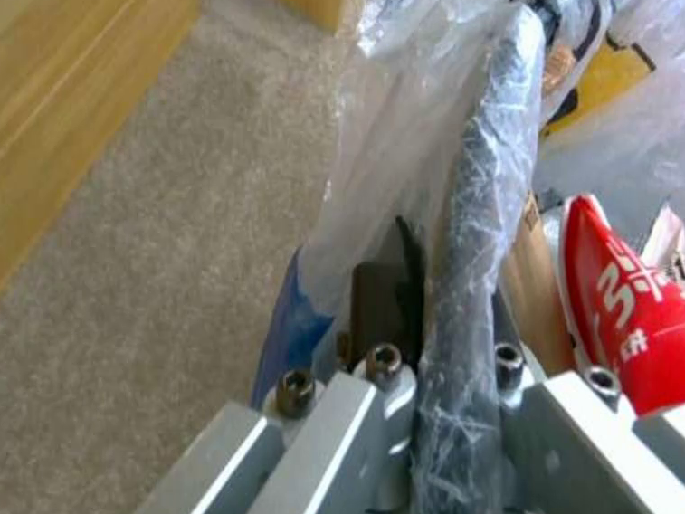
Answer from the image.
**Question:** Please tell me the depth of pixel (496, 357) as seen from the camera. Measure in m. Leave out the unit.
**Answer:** 0.092

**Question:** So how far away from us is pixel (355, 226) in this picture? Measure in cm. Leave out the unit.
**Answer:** 14.1

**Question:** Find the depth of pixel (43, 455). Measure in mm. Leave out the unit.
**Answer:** 355

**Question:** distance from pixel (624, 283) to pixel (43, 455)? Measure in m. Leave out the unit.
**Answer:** 0.404

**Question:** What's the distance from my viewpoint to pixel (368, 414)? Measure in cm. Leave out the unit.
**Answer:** 8.3

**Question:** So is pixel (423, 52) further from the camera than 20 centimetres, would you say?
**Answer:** No

